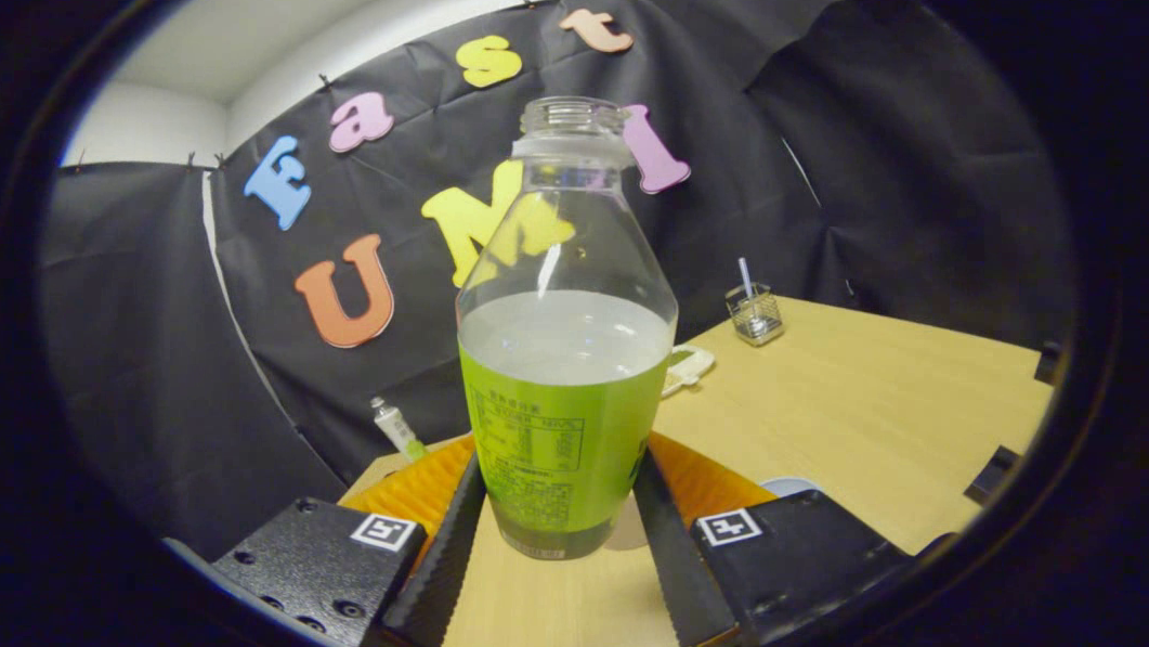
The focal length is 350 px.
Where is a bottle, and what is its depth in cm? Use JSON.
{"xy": [563, 305], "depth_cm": 8.0}
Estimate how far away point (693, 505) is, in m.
0.077
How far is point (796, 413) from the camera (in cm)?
32.6
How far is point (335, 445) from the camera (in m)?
0.727
